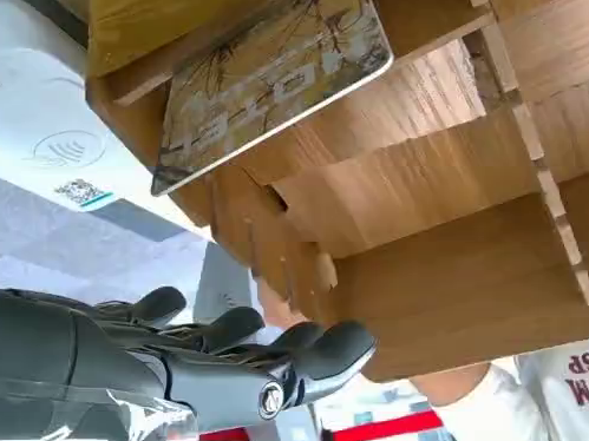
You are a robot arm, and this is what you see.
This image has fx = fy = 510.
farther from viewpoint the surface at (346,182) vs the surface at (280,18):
the surface at (346,182)
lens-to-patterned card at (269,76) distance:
4.2 inches
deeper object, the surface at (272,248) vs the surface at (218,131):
the surface at (272,248)
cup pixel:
cup not found
